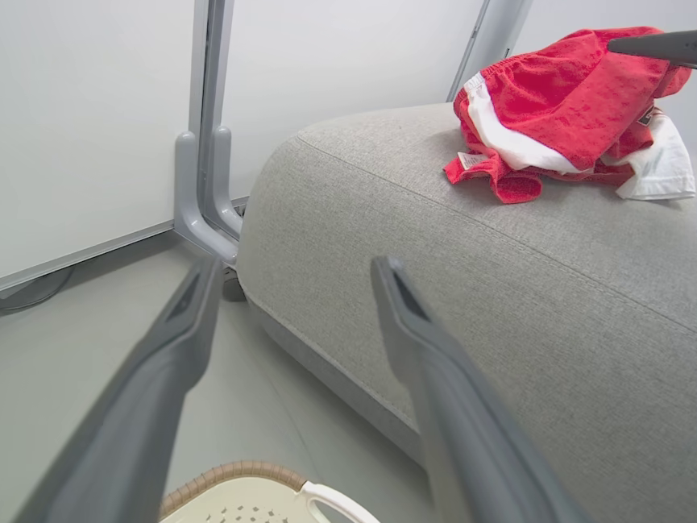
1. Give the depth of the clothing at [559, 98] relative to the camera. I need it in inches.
Estimated at 13.9 inches.
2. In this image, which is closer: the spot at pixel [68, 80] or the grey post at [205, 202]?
The spot at pixel [68, 80] is closer.
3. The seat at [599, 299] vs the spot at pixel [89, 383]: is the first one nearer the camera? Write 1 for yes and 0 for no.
1
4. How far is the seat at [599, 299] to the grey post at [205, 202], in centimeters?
The distance is about 64.5 centimeters.
